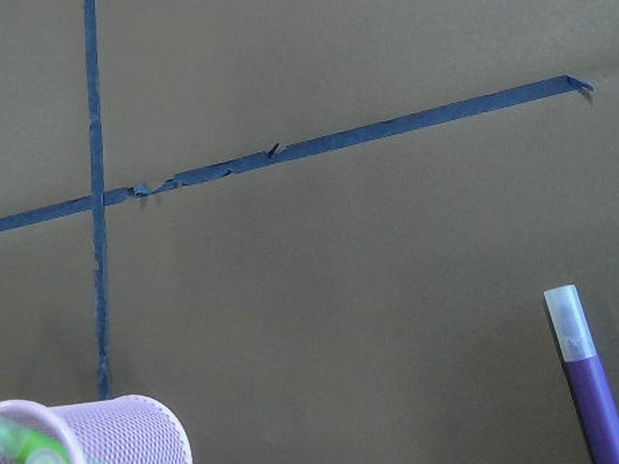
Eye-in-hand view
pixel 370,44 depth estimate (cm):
37.7
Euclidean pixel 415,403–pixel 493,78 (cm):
18.6
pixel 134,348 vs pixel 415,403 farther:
pixel 134,348
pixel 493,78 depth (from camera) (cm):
34.8
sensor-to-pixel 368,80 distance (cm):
37.4
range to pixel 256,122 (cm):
39.5
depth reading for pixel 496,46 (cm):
35.1
